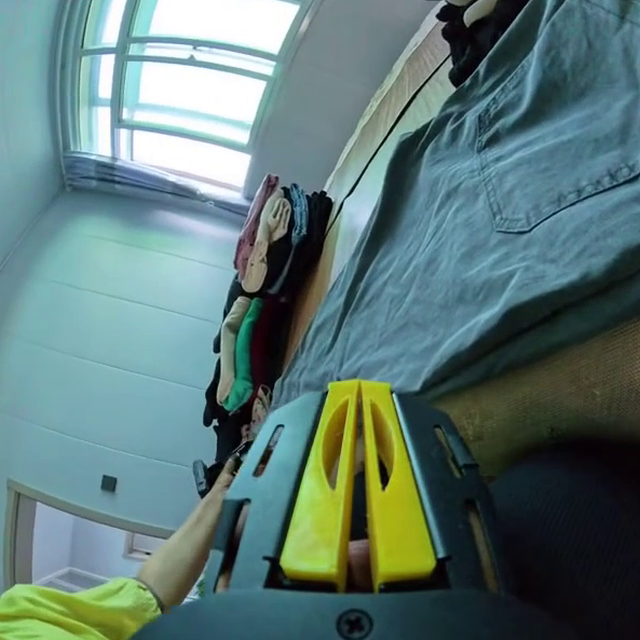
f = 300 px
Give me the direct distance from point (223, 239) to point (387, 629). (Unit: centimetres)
306.8 cm.
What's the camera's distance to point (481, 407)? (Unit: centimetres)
17.7 cm.
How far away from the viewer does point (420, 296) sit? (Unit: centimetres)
28.6 cm.
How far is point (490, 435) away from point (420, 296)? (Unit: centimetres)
15.1 cm.
